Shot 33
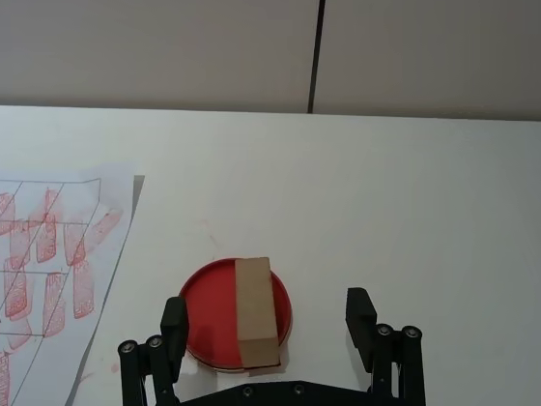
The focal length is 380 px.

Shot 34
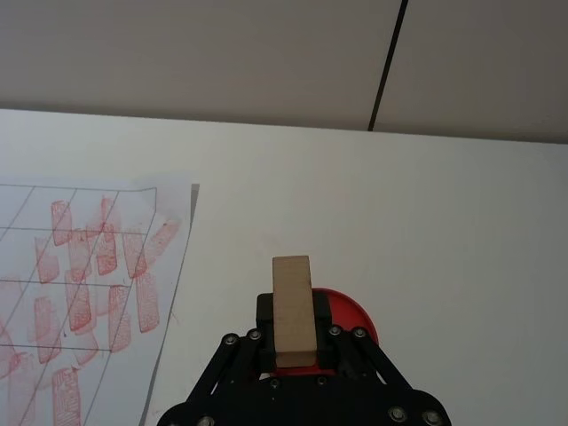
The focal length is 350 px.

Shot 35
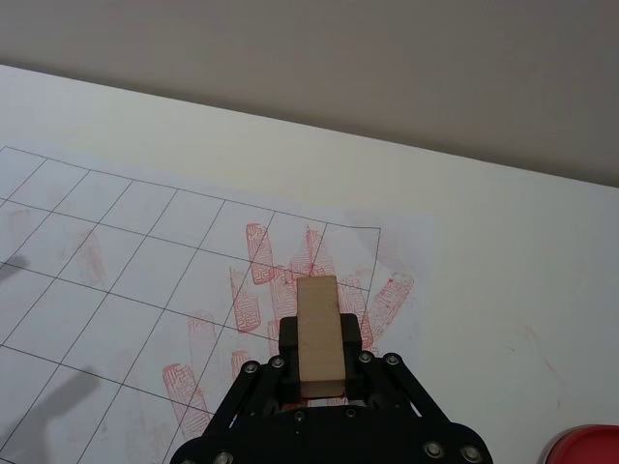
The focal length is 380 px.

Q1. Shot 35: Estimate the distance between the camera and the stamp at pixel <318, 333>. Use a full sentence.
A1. The distance between the lens and the stamp at pixel <318, 333> is 15.5 cm.

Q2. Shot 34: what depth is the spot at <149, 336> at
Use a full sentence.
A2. The camera is separated from the spot at <149, 336> by 20.0 cm.

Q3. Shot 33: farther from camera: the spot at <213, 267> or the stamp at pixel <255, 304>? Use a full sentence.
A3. Of the spot at <213, 267> and the stamp at pixel <255, 304>, the camera is farther from the spot at <213, 267>.

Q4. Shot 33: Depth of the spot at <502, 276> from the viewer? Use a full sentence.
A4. The range from the camera to the spot at <502, 276> is 23.6 cm.

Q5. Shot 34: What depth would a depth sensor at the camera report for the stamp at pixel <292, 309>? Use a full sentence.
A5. From where the picture was taken, the stamp at pixel <292, 309> is about 15.4 cm away.

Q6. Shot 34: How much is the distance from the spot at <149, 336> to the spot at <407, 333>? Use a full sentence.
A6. The straight-line distance between the spot at <149, 336> and the spot at <407, 333> is 15.0 cm.

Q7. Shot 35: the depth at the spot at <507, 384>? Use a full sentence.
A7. The camera's distance to the spot at <507, 384> comes out to 15.6 cm.

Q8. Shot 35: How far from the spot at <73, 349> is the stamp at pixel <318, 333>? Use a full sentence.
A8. distance from the stamp at pixel <318, 333> to the spot at <73, 349> is roughly 11.5 cm

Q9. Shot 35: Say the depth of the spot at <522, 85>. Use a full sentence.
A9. From the lens, the spot at <522, 85> is about 21.3 cm away.

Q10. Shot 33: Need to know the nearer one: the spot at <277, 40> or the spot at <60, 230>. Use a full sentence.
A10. In the depth comparison of the spot at <277, 40> and the spot at <60, 230>, the closer one is the spot at <60, 230>.

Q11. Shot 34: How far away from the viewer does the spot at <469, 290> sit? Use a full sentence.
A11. The distance from the camera to the spot at <469, 290> is 22.0 cm.

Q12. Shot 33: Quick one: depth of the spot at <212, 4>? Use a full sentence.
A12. Looking through the camera, the spot at <212, 4> is about 26.9 cm away.

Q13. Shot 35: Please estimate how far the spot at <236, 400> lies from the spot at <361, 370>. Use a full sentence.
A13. The real-world distance between the spot at <236, 400> and the spot at <361, 370> is approximately 4.8 cm.

